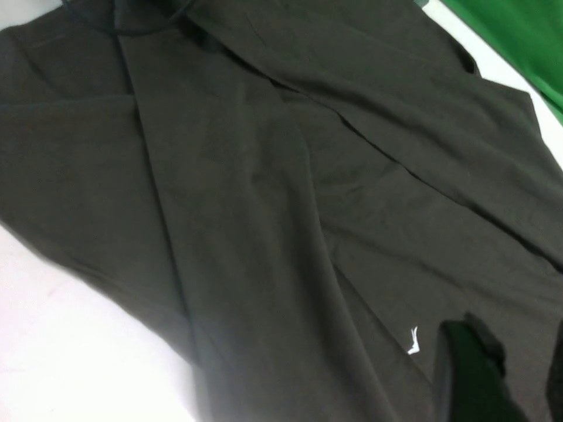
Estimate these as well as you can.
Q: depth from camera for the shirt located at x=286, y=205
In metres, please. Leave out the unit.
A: 0.484
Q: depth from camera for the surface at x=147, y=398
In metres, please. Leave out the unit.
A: 0.398
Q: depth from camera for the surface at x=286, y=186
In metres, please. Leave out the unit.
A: 0.491
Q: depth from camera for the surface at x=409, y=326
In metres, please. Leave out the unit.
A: 0.462
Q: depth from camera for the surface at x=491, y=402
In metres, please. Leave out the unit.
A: 0.081
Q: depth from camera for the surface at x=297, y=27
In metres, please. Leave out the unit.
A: 0.574
